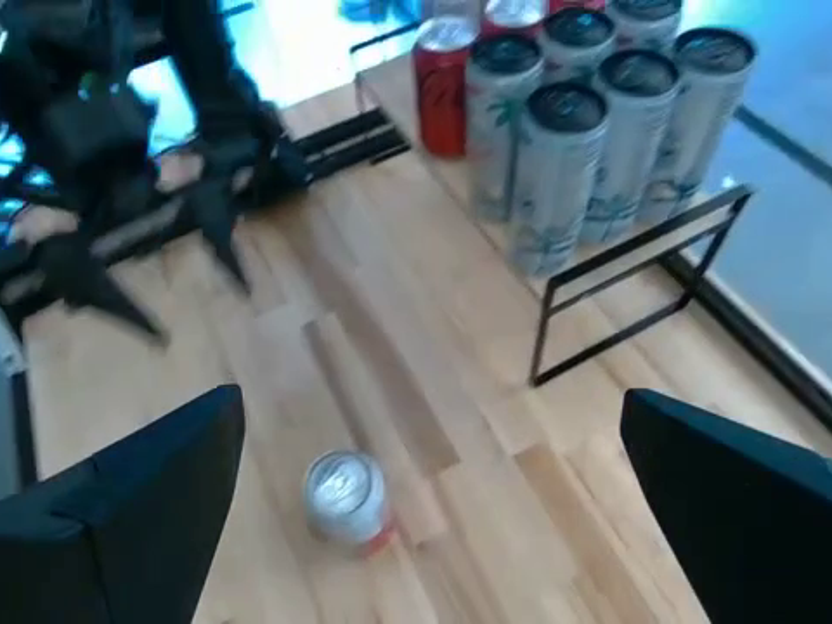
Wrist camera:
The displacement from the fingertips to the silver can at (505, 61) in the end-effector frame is 7.0 cm to the right, 8.4 cm up and 35.6 cm forward.
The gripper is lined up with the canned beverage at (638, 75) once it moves 15.8 cm to the right and 7.3 cm up.
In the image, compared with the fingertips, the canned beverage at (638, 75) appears higher.
